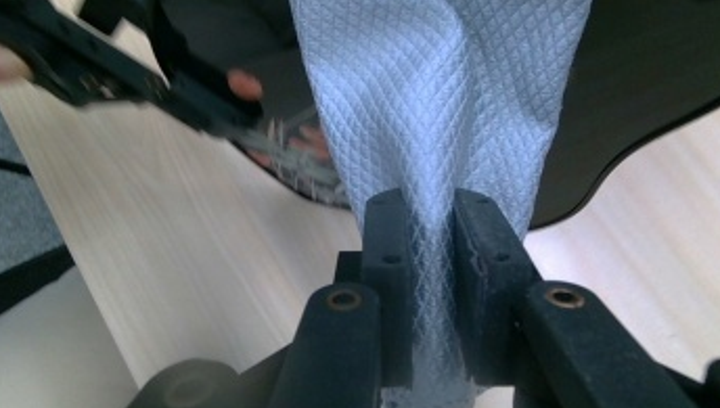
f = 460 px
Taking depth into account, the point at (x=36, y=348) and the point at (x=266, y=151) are 10.7 inches apart.
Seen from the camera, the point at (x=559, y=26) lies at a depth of 3.6 inches.
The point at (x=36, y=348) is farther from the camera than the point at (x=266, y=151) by 4.7 inches.
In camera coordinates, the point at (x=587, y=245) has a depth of 11.0 inches.
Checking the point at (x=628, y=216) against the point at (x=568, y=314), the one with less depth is the point at (x=568, y=314).
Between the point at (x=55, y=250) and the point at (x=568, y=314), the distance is 20.9 inches.
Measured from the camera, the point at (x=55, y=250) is 18.7 inches away.
